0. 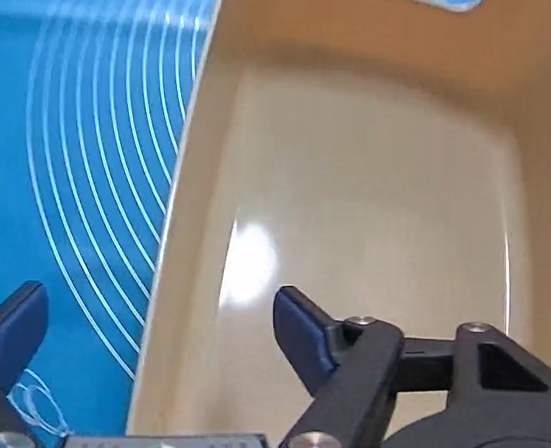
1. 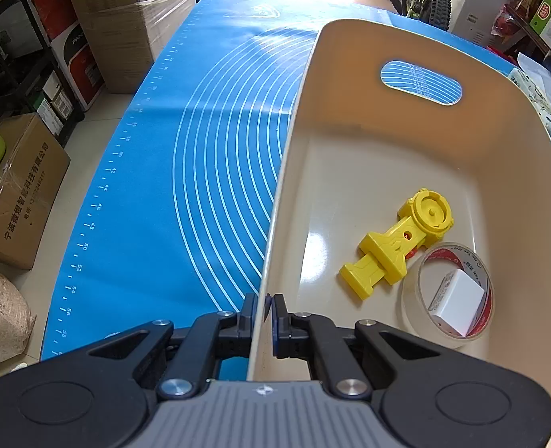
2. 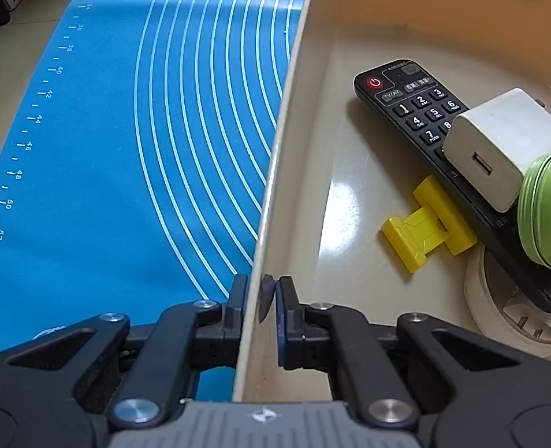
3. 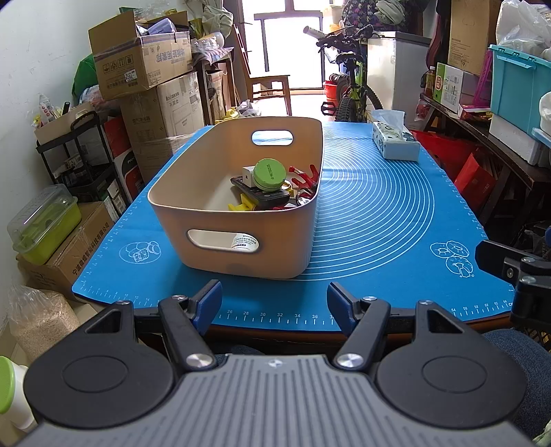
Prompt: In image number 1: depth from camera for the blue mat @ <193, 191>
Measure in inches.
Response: 10.0

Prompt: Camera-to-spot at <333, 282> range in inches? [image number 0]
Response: 10.6

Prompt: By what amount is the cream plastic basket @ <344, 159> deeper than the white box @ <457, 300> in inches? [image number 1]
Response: 2.8

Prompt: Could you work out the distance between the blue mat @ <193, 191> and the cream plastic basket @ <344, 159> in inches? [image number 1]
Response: 5.6

